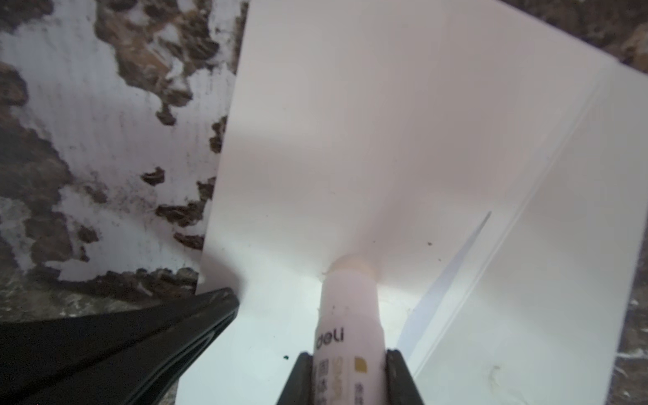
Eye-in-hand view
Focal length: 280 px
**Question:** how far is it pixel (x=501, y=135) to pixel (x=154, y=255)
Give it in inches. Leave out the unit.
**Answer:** 5.7

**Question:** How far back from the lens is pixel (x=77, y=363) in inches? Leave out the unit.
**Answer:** 3.3

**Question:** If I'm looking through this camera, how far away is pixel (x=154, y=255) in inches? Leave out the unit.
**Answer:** 5.0

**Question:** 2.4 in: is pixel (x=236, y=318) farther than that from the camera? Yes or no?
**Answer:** Yes.

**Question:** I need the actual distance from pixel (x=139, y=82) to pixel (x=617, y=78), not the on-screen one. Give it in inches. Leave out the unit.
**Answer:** 6.2

